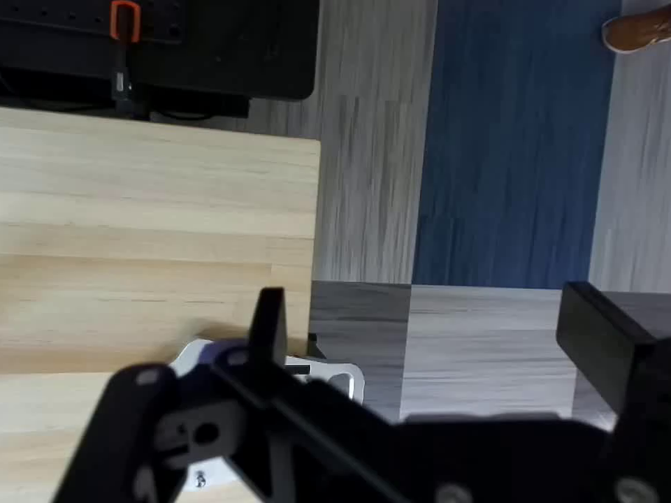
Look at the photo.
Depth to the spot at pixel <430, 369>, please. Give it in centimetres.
164.2 centimetres.
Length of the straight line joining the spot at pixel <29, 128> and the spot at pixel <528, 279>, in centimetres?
153.4 centimetres.
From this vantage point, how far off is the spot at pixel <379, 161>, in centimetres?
151.6 centimetres.
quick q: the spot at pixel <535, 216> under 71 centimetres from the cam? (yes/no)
No.
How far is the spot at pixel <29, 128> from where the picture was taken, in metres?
0.538 metres.
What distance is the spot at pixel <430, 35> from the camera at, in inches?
59.8 inches.
